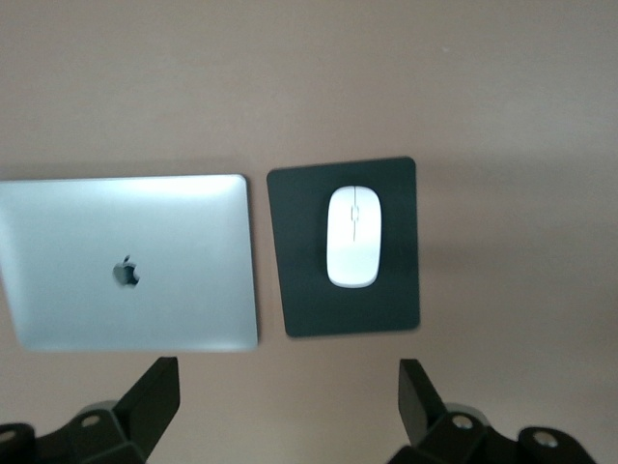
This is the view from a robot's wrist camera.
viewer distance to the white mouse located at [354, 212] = 39.9 cm.
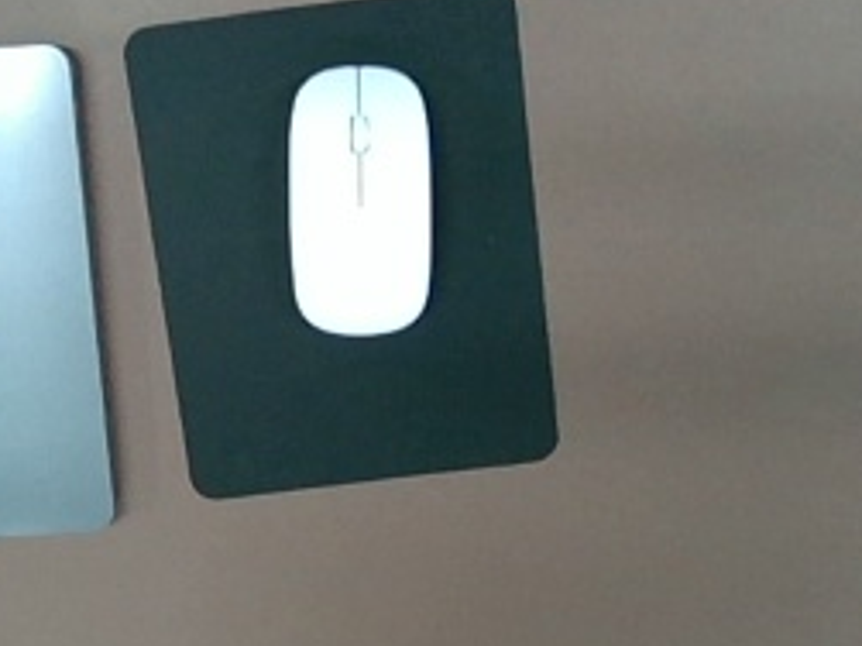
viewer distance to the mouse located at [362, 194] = 54.4 cm.
